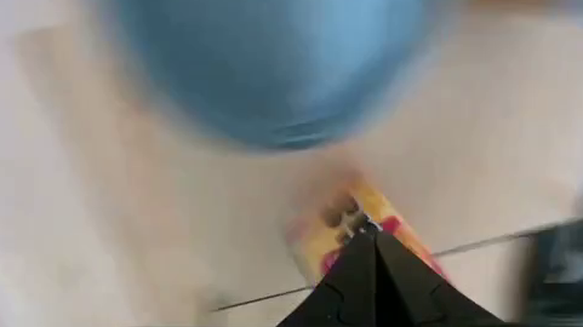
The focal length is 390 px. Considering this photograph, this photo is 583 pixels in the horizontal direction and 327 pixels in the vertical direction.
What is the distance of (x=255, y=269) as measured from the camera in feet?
0.74

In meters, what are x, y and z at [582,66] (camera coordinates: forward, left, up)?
(0.154, -0.121, 0.041)

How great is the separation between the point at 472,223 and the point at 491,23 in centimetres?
9.0

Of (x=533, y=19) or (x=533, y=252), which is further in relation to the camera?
(x=533, y=252)

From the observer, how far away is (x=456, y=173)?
167mm

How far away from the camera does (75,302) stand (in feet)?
0.71

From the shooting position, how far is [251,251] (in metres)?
0.22

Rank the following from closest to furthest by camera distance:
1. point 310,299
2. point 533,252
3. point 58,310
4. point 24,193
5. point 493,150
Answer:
point 310,299 < point 493,150 < point 24,193 < point 58,310 < point 533,252

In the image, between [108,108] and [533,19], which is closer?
[533,19]

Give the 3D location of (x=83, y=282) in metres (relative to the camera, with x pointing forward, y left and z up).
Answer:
(0.212, 0.108, -0.063)

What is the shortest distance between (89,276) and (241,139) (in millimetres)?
110

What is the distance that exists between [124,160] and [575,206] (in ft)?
0.73

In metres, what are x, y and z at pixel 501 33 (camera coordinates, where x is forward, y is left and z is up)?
(0.145, -0.080, 0.050)

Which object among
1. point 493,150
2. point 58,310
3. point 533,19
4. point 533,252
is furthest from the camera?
point 533,252

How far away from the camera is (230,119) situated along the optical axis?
7.09 inches

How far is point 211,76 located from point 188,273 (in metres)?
0.11

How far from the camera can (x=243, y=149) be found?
19.5cm

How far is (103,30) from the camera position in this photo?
0.17m

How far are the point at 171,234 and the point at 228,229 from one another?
0.03 metres

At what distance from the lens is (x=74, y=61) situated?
16.9 cm

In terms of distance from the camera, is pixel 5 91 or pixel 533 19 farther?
pixel 5 91

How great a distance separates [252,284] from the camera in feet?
0.76

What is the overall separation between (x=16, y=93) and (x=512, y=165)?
0.21 metres
